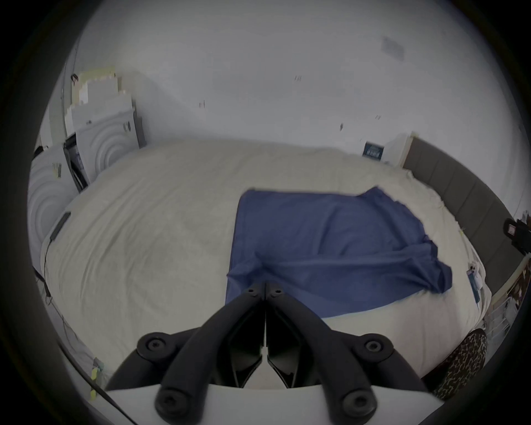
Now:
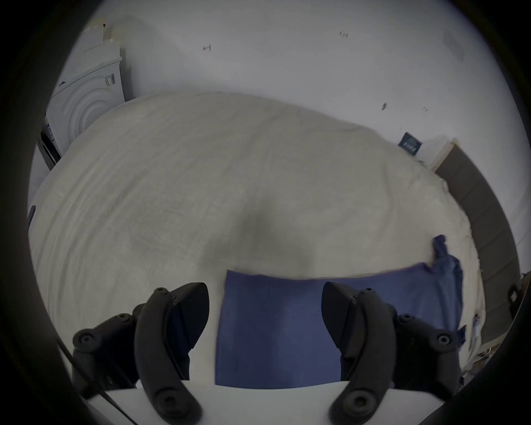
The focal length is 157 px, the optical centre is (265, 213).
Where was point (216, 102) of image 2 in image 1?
[214, 146]
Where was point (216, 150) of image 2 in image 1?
[219, 174]
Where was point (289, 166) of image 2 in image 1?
[261, 177]
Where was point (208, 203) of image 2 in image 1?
[217, 195]
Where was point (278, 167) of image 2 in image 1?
[254, 178]
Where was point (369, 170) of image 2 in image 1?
[320, 173]
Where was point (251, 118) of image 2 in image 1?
[239, 155]
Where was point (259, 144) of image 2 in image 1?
[243, 169]
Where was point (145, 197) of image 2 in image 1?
[181, 196]
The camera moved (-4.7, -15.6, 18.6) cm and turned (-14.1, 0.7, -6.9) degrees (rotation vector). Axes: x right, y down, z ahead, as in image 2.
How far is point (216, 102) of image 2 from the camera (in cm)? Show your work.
In image 1: (214, 146)
Lens distortion: too large to triangulate
Depth ~ 49.7 cm
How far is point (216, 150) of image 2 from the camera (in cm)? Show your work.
In image 1: (219, 174)
Lens distortion: small
Without the rotation = (219, 174) rotated by (14.1, -0.7, 6.9) degrees = (220, 123)
Disparity in y = 123 - 150 = -27 px
Pixels from centre = 123 - 213 = -90 px
Depth = (focal length * move down - pixels from centre * move ahead) / disparity = (157 * (-15.6) - (-90) * 18.6) / (-27) = (-2449.2 - (-1674)) / (-27) = -775.2 / (-27) = 28.7 cm
